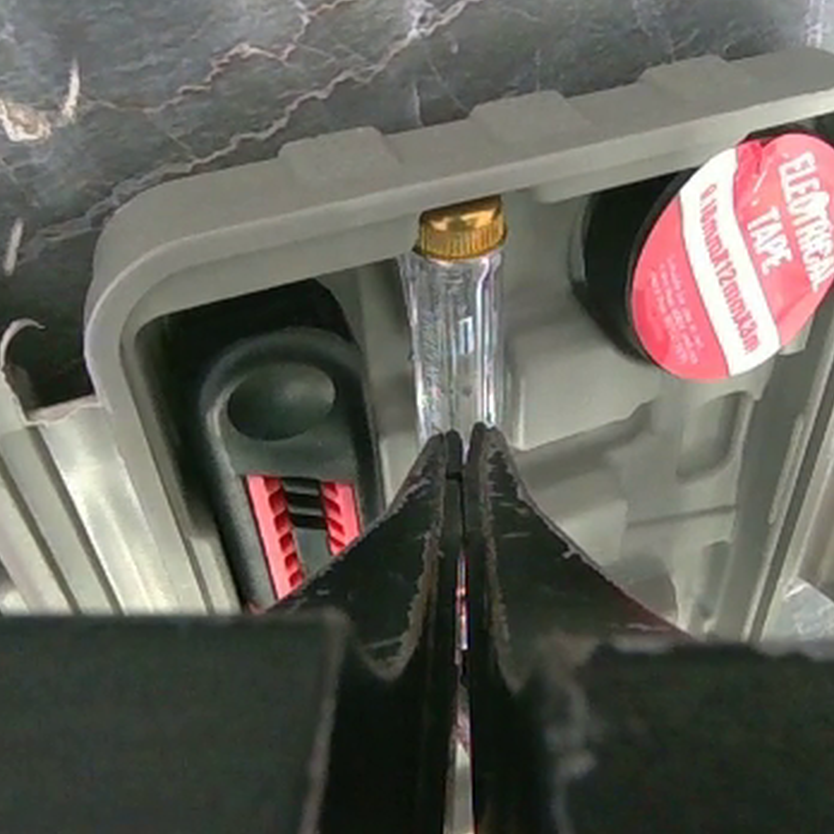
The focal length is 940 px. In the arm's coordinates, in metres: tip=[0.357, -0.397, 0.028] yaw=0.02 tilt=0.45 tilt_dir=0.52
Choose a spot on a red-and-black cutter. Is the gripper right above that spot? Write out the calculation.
Red-and-black cutter: pixel (295, 502)
Where the gripper would land: (421, 383)
Offset right in the image ≈ -0.027 m
Offset up in the image ≈ 0.005 m, after correcting for the viewing angle (in raw pixels, the point is below the landing spot)
Image right, in the arm's axes = (cos(yaw), sin(yaw)) = (cos(0.02), sin(0.02)) = (1.000, 0.020)
Image up, in the arm's axes = (-sin(yaw), cos(yaw)) = (-0.020, 1.000)
Move = offset right × image right + offset up × image up = -0.027 × (1.000, 0.020) + 0.005 × (-0.020, 1.000) = (-0.027, 0.004) m
New position = tip + move = (0.357, -0.397) + (-0.027, 0.004) = (0.330, -0.393) m
Length of the move = √((-0.027)² + 0.004²) = 0.027 m
Lined up (within 0.02 m)? 0.027 ≥ 0.02, so no
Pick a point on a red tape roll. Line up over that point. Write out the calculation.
Red tape roll: pixel (741, 255)
Where the gripper would land: (421, 383)
Offset right in the image ≈ 0.045 m
Offset up in the image ≈ 0.029 m
Image right, in the arm's axes = (cos(yaw), sin(yaw)) = (cos(0.02), sin(0.02)) = (1.000, 0.020)
Image up, in the arm's axes = (-sin(yaw), cos(yaw)) = (-0.020, 1.000)
Move = offset right × image right + offset up × image up = 0.045 × (1.000, 0.020) + 0.029 × (-0.020, 1.000) = (0.044, 0.030) m
New position = tip + move = (0.357, -0.397) + (0.044, 0.030) = (0.401, -0.367) m
Length of the move = √(0.044² + 0.030²) = 0.053 m
Lined up to begin with (within 0.02 m)? 0.053 ≥ 0.02, so no
